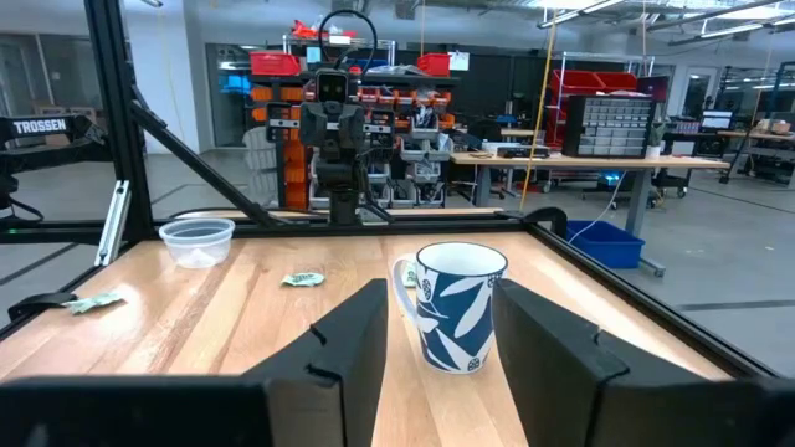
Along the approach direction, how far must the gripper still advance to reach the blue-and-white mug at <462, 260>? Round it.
26 centimeters
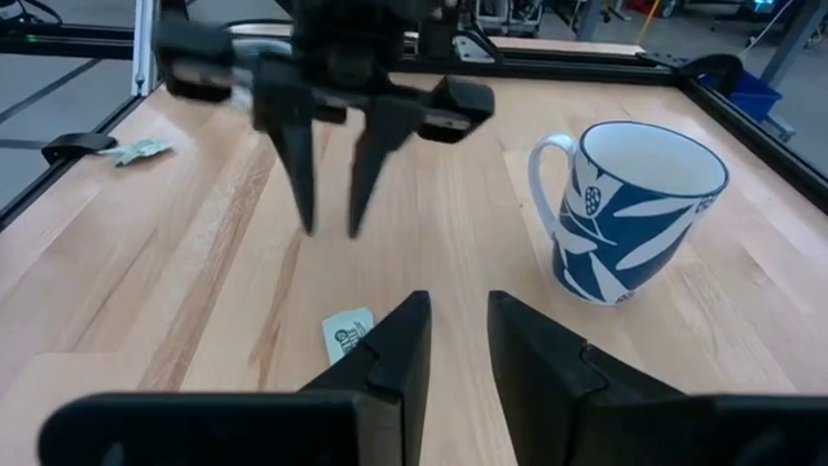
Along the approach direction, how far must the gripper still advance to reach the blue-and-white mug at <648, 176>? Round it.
17 centimeters
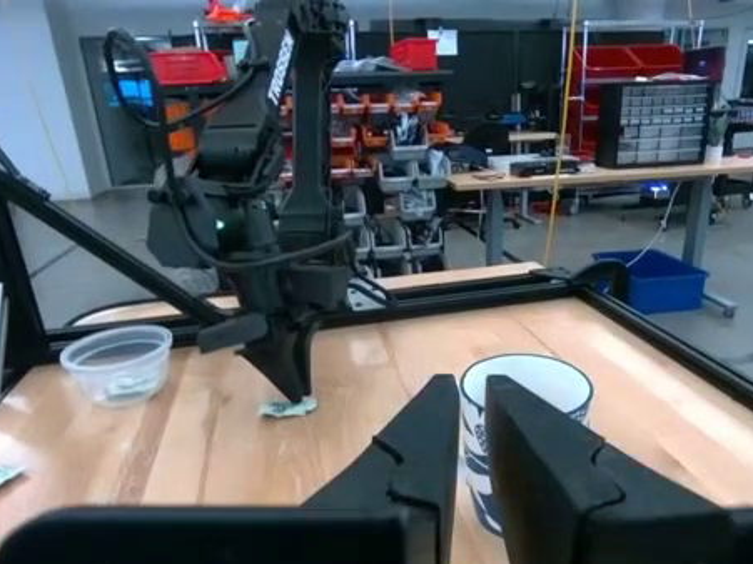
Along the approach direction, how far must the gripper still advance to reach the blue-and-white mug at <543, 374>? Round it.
23 centimeters
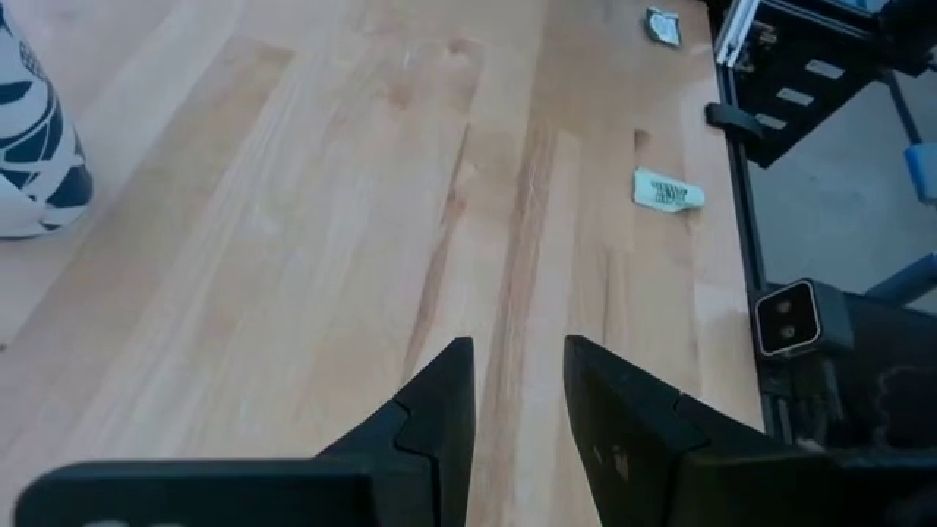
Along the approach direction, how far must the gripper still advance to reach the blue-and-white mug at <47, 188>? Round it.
14 centimeters
